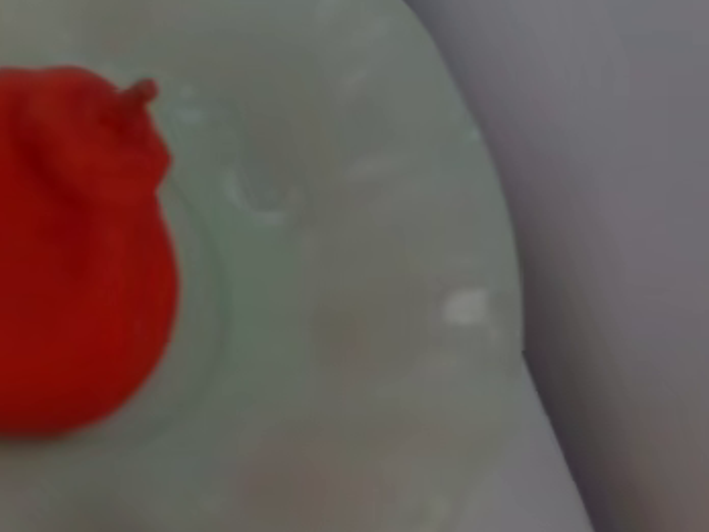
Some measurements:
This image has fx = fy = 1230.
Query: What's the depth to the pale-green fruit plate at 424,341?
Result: About 34.2 cm
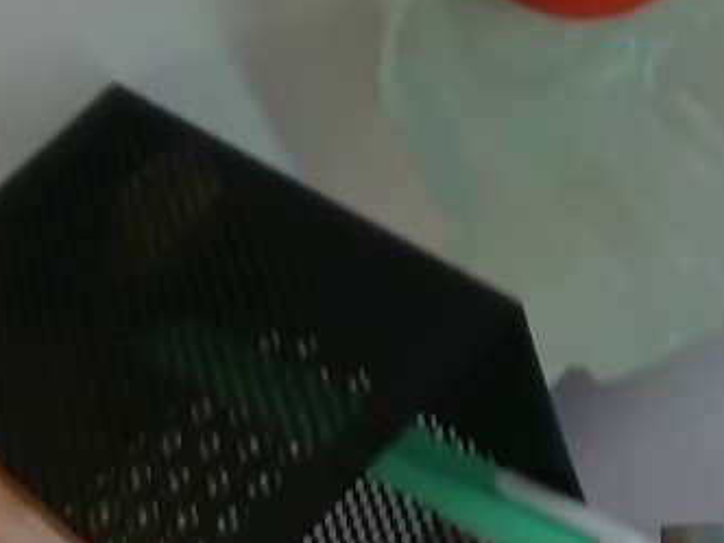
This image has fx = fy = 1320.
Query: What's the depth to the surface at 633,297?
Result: About 36.7 cm
